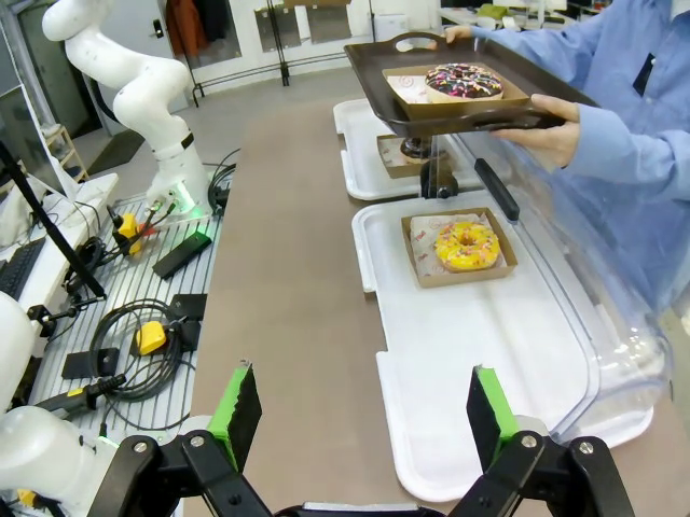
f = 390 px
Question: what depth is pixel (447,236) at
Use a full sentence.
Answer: Pixel (447,236) sits 55.0 centimeters from the camera.

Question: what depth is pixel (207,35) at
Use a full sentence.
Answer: Pixel (207,35) sits 330.3 centimeters from the camera.

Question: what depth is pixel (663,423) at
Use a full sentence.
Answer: Pixel (663,423) sits 32.7 centimeters from the camera.

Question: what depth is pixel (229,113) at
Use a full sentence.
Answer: Pixel (229,113) sits 322.9 centimeters from the camera.

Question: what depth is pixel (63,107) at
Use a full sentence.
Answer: Pixel (63,107) sits 351.8 centimeters from the camera.

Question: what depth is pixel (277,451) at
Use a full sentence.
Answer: Pixel (277,451) sits 39.4 centimeters from the camera.

